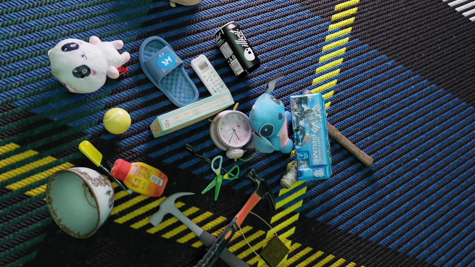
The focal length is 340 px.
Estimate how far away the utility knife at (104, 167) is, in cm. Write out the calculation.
Edges: (80, 142), (131, 192)
Actual span across the line of sight ≈ 17.6 cm
Span in pixels = sqrt((131 - 80)^2 + (192 - 142)^2) = 71 px
Distance from the camera = focal length * actual span / span in pixels = 340 * 17.6 / 71 = 84.3 cm
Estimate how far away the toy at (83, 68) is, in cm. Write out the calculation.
Edges: (47, 56), (130, 56)
Actual span across the line of sight ≈ 19.9 cm
Span in pixels = 130 - 47 = 83 px
Distance from the camera = focal length * actual span / span in pixels = 340 * 19.9 / 83 = 81.5 cm
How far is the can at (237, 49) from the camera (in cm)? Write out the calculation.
Edges: (222, 26), (251, 72)
Actual span across the line of sight ≈ 15.7 cm
Span in pixels = sqrt((251 - 222)^2 + (72 - 26)^2) = 54 px
Distance from the camera = focal length * actual span / span in pixels = 340 * 15.7 / 54 = 98.9 cm
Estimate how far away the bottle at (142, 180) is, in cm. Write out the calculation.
Edges: (112, 166), (165, 187)
Actual span across the line of sight ≈ 14.0 cm
Span in pixels = sqrt((165 - 112)^2 + (187 - 166)^2) = 57 px
Distance from the camera = focal length * actual span / span in pixels = 340 * 14.0 / 57 = 83.5 cm
